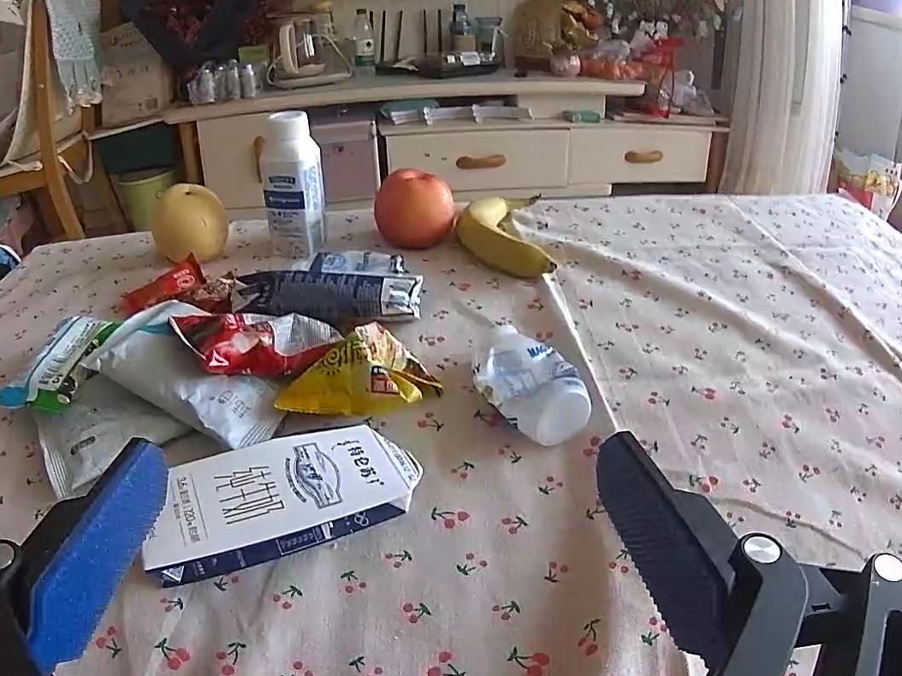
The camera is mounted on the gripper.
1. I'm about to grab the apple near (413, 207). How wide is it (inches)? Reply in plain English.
The apple near (413, 207) has a width of 2.9 inches.
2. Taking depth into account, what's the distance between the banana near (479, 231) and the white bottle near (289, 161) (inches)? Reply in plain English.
The estimated distance from the white bottle near (289, 161) to the banana near (479, 231) is 7.1 inches.
